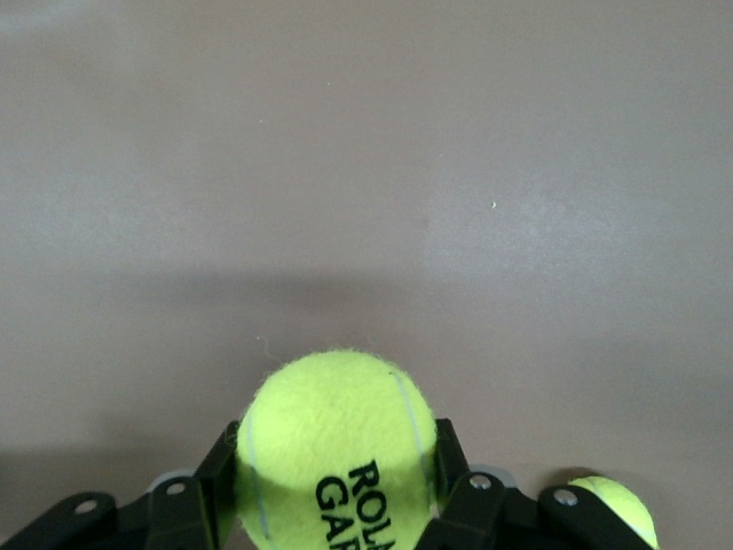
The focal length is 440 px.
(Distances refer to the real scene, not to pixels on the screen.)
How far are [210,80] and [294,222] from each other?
14.2cm

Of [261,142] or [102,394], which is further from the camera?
[102,394]

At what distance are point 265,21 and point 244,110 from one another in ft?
0.25

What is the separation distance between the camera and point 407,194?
358 mm

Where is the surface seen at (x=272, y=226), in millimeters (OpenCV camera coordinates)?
(-81, -42, 372)

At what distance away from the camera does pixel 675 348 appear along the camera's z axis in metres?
0.34

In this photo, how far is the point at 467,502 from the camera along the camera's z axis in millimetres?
104

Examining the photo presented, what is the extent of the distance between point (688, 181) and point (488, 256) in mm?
159

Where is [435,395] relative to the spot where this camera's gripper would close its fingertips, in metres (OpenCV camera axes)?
(0.065, 0.037, 0.198)

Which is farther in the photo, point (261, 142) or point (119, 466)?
point (119, 466)

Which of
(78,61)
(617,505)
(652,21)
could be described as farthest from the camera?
(78,61)

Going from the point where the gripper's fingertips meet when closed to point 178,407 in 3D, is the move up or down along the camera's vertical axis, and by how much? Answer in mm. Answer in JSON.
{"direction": "down", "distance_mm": 55}

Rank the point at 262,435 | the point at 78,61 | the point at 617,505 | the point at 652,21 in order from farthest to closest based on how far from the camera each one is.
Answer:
the point at 78,61, the point at 652,21, the point at 617,505, the point at 262,435

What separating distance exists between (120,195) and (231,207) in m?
0.10

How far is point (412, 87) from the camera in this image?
13.92 inches

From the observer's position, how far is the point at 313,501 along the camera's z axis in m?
0.11

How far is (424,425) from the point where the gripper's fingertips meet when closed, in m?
0.05

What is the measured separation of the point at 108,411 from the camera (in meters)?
0.40

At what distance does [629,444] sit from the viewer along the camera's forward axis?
1.129ft

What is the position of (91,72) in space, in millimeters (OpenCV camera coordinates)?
(-245, -180, 387)

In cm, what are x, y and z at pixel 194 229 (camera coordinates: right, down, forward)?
(-15.1, -4.1, 38.1)

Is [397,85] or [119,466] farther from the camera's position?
[119,466]

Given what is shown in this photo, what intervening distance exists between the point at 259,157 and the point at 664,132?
319 mm

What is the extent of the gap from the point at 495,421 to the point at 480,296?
0.10 meters

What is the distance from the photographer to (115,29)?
382 millimetres

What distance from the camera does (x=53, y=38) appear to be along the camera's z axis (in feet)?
1.28

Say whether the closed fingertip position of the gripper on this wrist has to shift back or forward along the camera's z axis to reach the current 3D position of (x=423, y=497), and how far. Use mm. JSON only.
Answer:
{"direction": "back", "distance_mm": 44}
